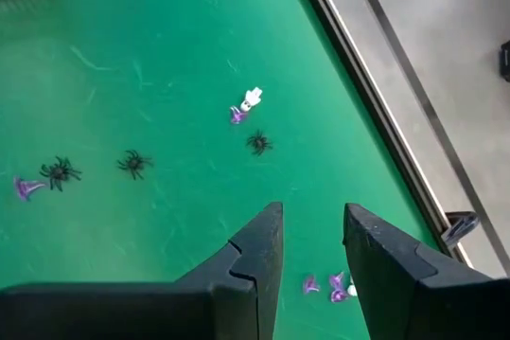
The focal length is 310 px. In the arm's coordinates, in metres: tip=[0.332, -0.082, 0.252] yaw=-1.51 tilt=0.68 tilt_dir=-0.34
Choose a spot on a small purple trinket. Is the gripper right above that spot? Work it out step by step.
Small purple trinket: pixel (26, 187)
Going straight down, the gripper lands at: (232, 240)
Error right in the picture ≈ -0.200 m
Error up in the picture ≈ 0.045 m
Picture right, in the arm's axes = (cos(yaw), sin(yaw)) = (cos(-1.51), sin(-1.51)) = (0.061, -0.998)
Picture up, in the arm's axes = (-sin(yaw), cos(yaw)) = (0.998, 0.061)
Move = error right · picture right + error up · picture up = -0.200 · (0.061, -0.998) + 0.045 · (0.998, 0.061) = (0.033, 0.202) m
Target = tip + move = (0.332, -0.082) + (0.033, 0.202) = (0.365, 0.120) m
Length of the move = √(0.033² + 0.202²) = 0.205 m
Lined up (within 0.02 m)? 0.205 ≥ 0.02, so no
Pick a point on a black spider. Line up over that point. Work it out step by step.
Black spider: pixel (61, 170)
Going straight down, the gripper lands at: (232, 240)
Error right in the picture ≈ -0.174 m
Error up in the picture ≈ 0.064 m
Picture right, in the arm's axes = (cos(yaw), sin(yaw)) = (cos(-1.51), sin(-1.51)) = (0.061, -0.998)
Picture up, in the arm's axes = (-sin(yaw), cos(yaw)) = (0.998, 0.061)
Move = error right · picture right + error up · picture up = -0.174 · (0.061, -0.998) + 0.064 · (0.998, 0.061) = (0.053, 0.178) m
Target = tip + move = (0.332, -0.082) + (0.053, 0.178) = (0.385, 0.096) m
Length of the move = √(0.053² + 0.178²) = 0.186 m
Lined up already (within 0.02 m)? 0.186 ≥ 0.02, so no
